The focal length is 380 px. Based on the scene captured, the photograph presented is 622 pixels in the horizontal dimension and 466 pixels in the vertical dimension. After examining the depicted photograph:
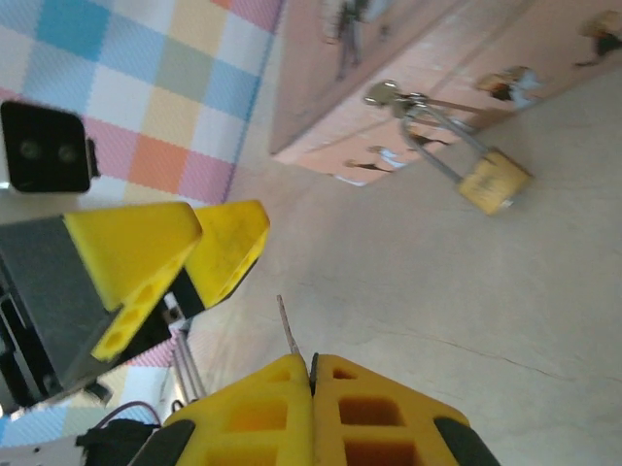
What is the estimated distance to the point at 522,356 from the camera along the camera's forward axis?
0.607ft

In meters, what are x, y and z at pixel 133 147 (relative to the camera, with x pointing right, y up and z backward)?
(-0.307, 0.155, -0.674)

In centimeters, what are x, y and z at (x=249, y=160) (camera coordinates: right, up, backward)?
(-9.4, 12.1, -62.8)

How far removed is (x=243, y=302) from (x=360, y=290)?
24.9cm

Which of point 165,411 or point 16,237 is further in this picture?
point 165,411

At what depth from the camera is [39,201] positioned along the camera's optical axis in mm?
173

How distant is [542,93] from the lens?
0.200 m

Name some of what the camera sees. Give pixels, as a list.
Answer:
- key (286, 326)

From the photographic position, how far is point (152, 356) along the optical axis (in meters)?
0.766

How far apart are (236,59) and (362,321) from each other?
614 mm

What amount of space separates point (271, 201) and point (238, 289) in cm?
13.6

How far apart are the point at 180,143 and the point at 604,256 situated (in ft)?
2.224

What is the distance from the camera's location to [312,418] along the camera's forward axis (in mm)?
64

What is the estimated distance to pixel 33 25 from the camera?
0.579 metres

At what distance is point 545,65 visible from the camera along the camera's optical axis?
7.06 inches

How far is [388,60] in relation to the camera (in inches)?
7.41

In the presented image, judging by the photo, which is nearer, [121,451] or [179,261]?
[179,261]

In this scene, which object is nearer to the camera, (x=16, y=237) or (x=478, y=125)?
(x=16, y=237)
